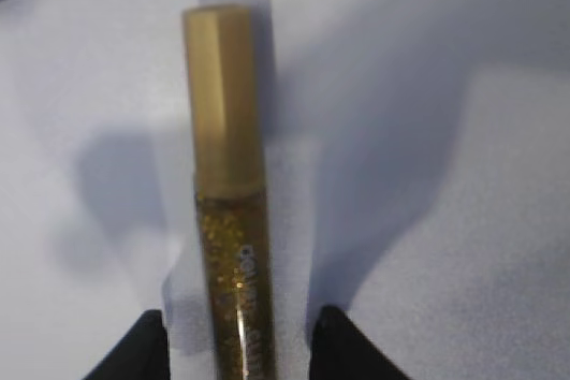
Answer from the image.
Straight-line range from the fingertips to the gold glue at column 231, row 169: 4 cm.
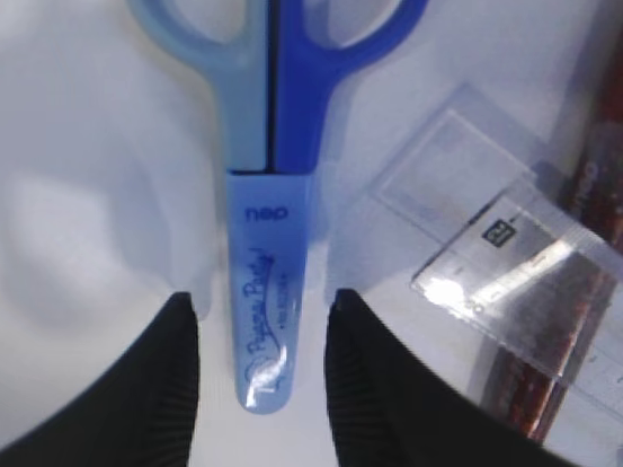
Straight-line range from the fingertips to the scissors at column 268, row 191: 3 cm.
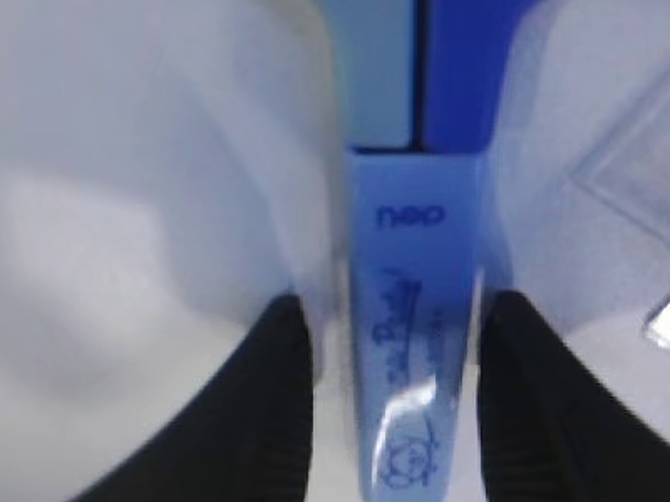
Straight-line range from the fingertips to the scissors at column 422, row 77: 4 cm.
